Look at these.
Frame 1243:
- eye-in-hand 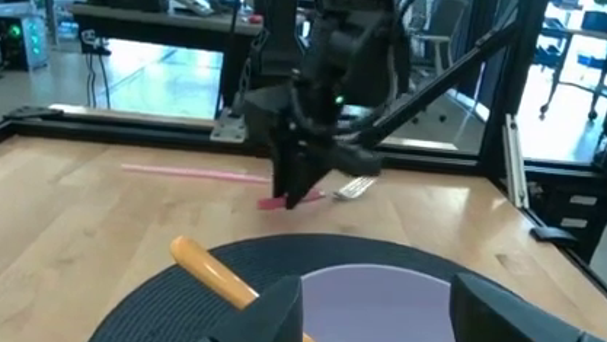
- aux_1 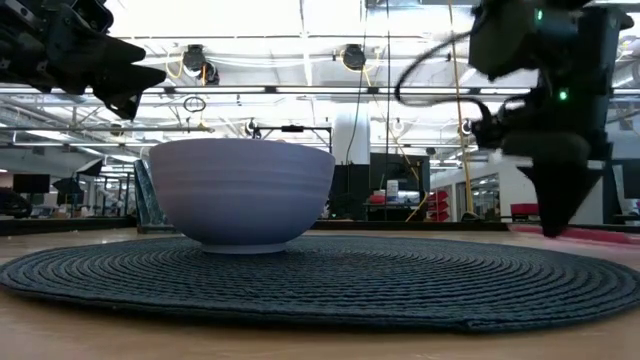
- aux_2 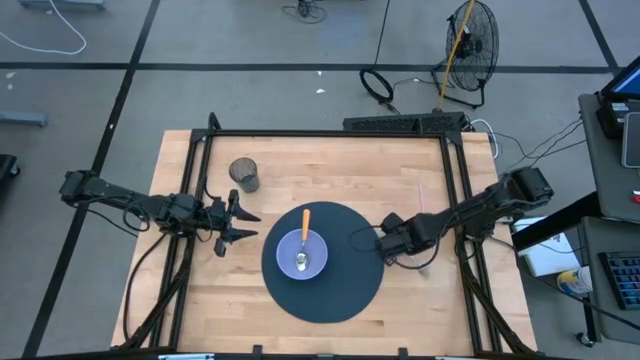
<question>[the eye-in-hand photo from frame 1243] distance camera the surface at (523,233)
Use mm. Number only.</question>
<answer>566</answer>
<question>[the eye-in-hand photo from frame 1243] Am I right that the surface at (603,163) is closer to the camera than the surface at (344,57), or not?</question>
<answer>No</answer>
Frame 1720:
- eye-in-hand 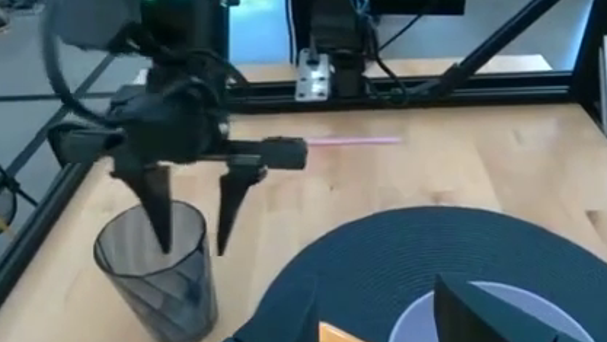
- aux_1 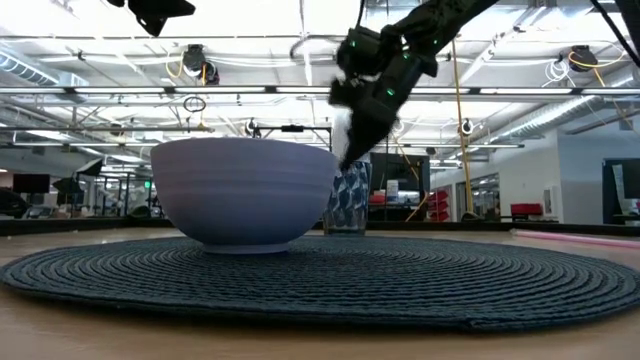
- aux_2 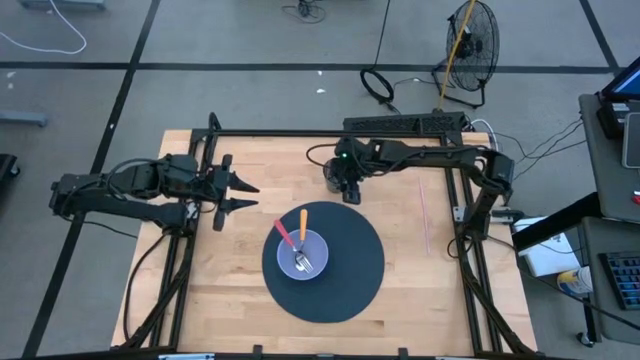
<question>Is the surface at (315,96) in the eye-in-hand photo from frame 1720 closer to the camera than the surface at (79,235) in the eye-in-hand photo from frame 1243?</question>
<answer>No</answer>
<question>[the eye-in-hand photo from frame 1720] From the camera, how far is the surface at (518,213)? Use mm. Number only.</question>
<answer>528</answer>
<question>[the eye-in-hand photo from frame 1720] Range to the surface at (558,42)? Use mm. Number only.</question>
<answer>2633</answer>
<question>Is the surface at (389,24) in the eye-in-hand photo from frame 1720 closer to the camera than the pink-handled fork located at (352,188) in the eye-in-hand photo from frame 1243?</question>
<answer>No</answer>
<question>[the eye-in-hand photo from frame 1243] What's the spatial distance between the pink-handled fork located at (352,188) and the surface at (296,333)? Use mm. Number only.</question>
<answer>554</answer>
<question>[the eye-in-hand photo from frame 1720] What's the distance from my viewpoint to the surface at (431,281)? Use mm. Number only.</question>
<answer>455</answer>
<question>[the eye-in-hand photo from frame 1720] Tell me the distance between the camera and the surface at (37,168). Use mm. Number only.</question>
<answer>2234</answer>
